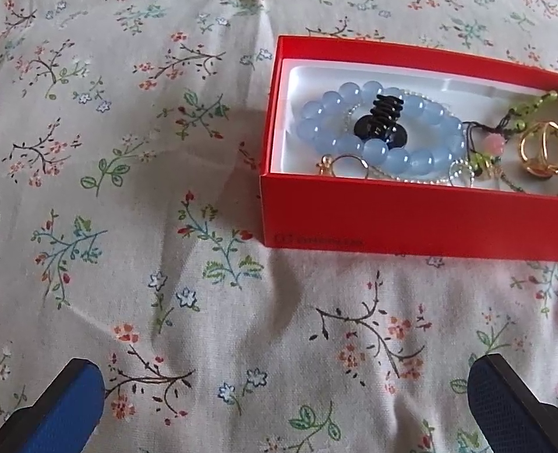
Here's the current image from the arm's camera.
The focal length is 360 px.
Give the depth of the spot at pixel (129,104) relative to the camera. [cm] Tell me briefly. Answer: Approximately 24.9 centimeters.
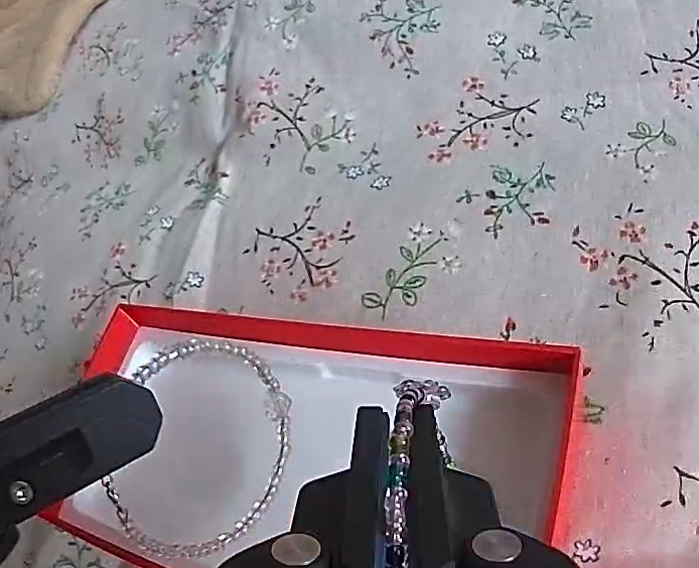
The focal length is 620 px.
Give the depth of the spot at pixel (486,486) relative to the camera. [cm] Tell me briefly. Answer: Approximately 9.6 centimeters.
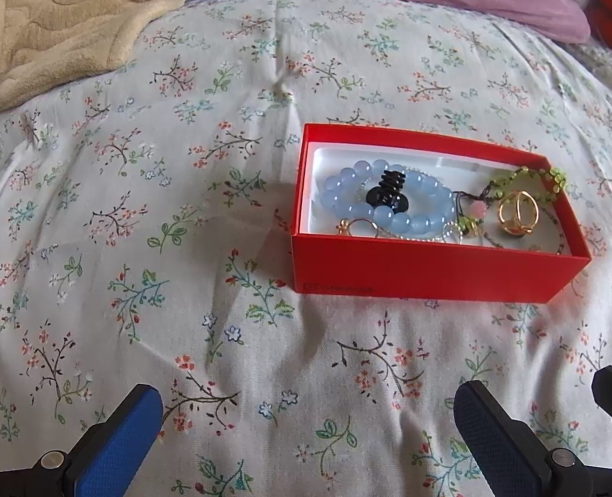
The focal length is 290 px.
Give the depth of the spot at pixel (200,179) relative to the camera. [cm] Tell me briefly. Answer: Approximately 25.2 centimeters.
